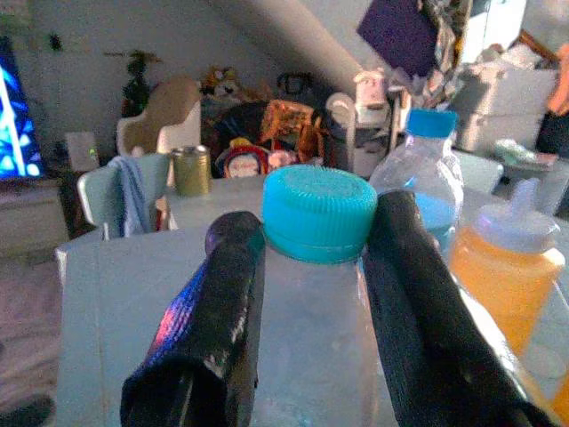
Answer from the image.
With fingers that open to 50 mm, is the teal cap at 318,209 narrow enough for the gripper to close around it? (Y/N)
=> Y
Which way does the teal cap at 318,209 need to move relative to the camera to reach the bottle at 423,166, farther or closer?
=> farther
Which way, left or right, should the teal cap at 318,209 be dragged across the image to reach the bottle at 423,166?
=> right
